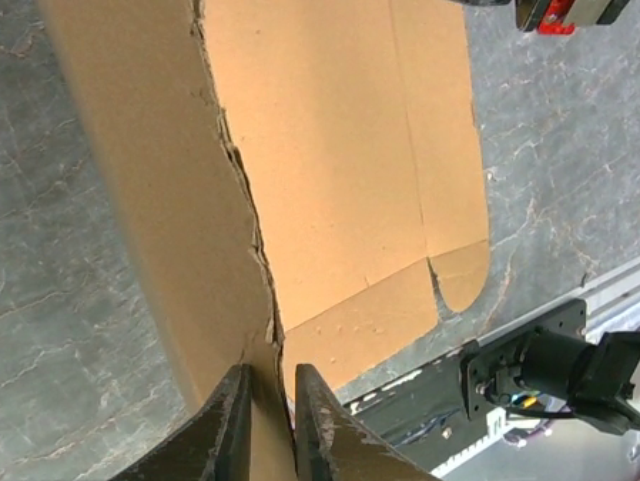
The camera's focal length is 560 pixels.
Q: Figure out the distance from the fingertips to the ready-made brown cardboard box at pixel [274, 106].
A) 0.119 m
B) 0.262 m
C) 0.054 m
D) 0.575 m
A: B
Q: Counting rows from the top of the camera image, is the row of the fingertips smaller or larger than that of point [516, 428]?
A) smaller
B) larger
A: A
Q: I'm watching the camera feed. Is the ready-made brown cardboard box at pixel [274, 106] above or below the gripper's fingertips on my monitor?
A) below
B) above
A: B
